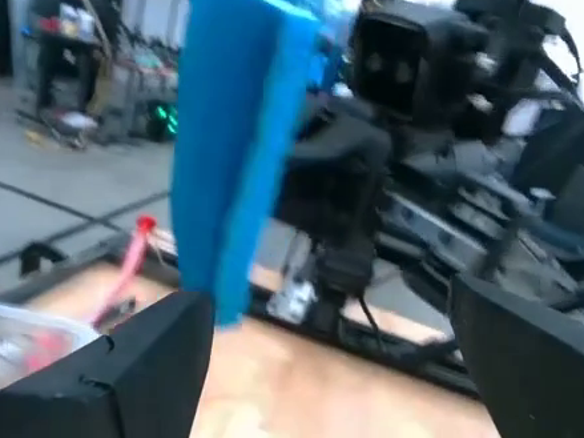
### how far is the spot at pixel (53, 199) from the sponge @ (245, 131) in real life
About 123.3 inches apart.

### How far away from the viewer does the spot at pixel (422, 35) sit?
That's 7.5 inches.

### Tell me the distance between the spot at pixel (488, 83) and the spot at pixel (422, 35).
It's about 3.1 inches.

### In this picture, how far from the camera is the sponge @ (245, 131)?
About 4.3 inches from the camera.

### I'm trying to tell which is farther from the camera, the spot at pixel (53, 199) or the spot at pixel (391, 29).
The spot at pixel (53, 199) is farther.

### Now find how far the spot at pixel (391, 29) is from the spot at pixel (413, 56).
My estimate is 0.7 inches.

### the spot at pixel (341, 196) vs the spot at pixel (488, 83), which is further away
The spot at pixel (488, 83) is the more distant one.

### Checking: how far is the spot at pixel (9, 144) from the spot at pixel (341, 196)?
Best guess: 161.2 inches.

